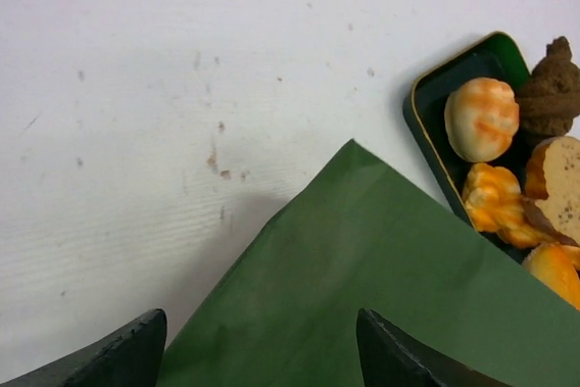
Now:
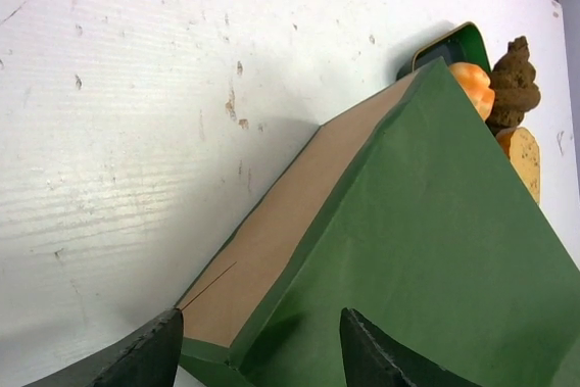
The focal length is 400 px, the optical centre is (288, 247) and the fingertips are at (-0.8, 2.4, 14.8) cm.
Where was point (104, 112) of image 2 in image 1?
[100, 183]
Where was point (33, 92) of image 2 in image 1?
[45, 176]
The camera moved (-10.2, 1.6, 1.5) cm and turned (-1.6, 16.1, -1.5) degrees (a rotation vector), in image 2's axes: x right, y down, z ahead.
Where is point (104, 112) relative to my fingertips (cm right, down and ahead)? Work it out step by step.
Same point in image 1: (100, 183)
Lens distortion: small
Corrected for the turn = (100, 183) rotated by (1.6, -16.1, 1.5) degrees = (-62, 149)
Shift in x = -62 - 104 = -166 px
Pixels from centre = -62 - 288 = -350 px
Depth = (focal length × move right - pixels from centre × move ahead) / shift = (400 × (-10.2) - (-350) × 1.5) / (-166) = (-4080 - (-525)) / (-166) = -3555 / (-166) = 21.4 cm
Right of the camera ≈ -10.0 cm
Down from the camera ≈ -7.3 cm
From the fingertips = (right, down, depth) - fingertips = (-10.0, -7.3, 21.4) - (-0.8, 2.4, 14.8) = (-9.2, -9.7, 6.6) cm
Between the fingers? no
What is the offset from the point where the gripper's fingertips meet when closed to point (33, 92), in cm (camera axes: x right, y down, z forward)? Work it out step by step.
Same point in image 1: (45, 176)
Lens distortion: small
Corrected for the turn = (45, 176) rotated by (1.6, -16.1, 1.5) degrees = (-146, 134)
Shift in x = -146 - 33 = -179 px
Pixels from centre = -146 - 288 = -434 px
Depth = (focal length × move right - pixels from centre × move ahead) / shift = (400 × (-10.2) - (-434) × 1.5) / (-179) = (-4080 - (-651)) / (-179) = -3429 / (-179) = 19.2 cm
Right of the camera ≈ -12.5 cm
Down from the camera ≈ -7.6 cm
From the fingertips = (right, down, depth) - fingertips = (-12.5, -7.6, 19.2) - (-0.8, 2.4, 14.8) = (-11.7, -10.0, 4.4) cm
Between the fingers? no
